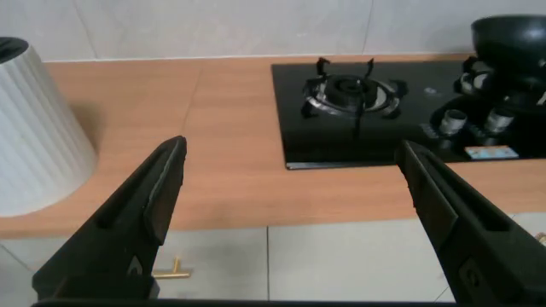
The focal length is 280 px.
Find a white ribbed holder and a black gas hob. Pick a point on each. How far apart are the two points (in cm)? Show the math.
White ribbed holder: at (48, 157), depth ≈ 37.8 cm
Black gas hob: at (355, 107), depth ≈ 58.0 cm
Gap in the image plane ≈ 48.6 cm
Depth gap = 58.0 − 37.8 = 20.2 cm
Total distance = √(gap in the image plane² + depth gap²) = √(48.6² + 20.2²) = 52.6 cm
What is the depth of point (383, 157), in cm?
47.8
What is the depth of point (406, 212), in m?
0.40
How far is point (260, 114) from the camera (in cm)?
56.7
